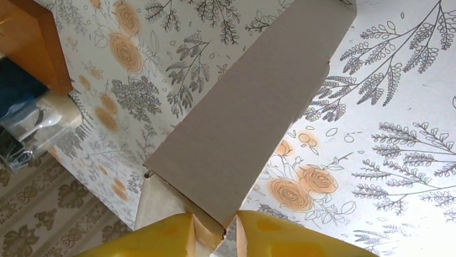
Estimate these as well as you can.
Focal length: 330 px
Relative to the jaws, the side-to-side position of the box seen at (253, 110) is 1.3 cm right.
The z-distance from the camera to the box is 11.1 cm.
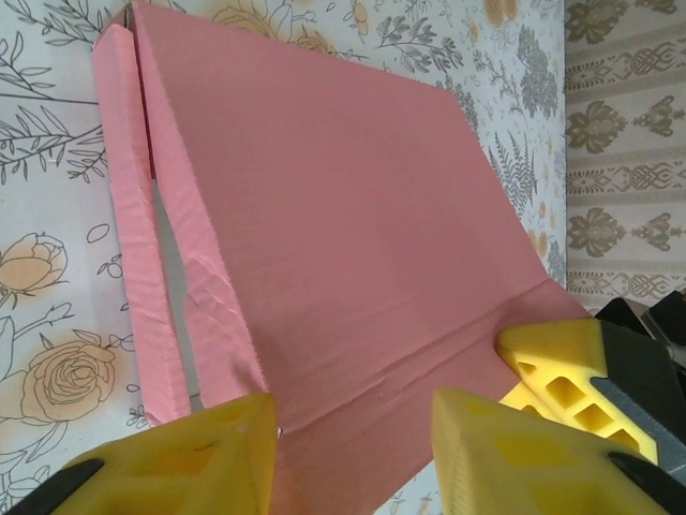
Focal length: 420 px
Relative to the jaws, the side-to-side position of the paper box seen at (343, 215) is 0.3 cm left.
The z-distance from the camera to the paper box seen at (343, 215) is 14.5 cm.
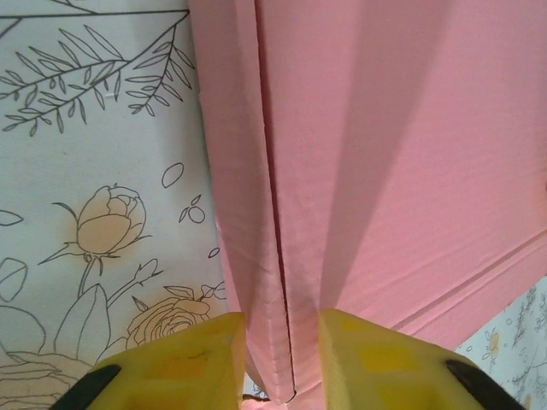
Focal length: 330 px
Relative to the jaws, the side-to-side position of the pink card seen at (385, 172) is 3.8 cm right.
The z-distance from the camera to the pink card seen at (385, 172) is 12.3 cm.
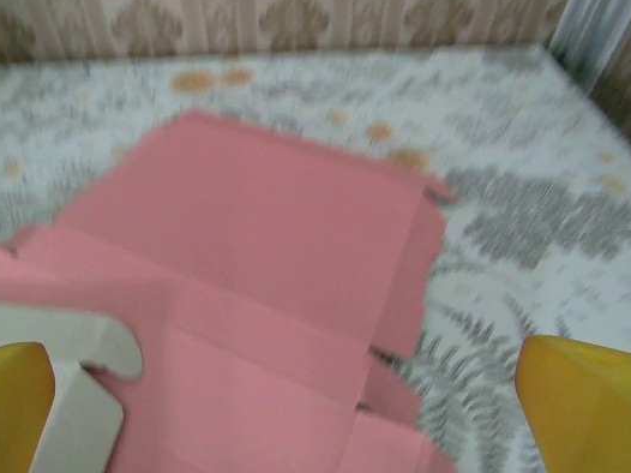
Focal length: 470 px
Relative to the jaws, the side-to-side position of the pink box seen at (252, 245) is 1.5 cm left.
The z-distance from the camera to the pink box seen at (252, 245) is 26.1 cm.
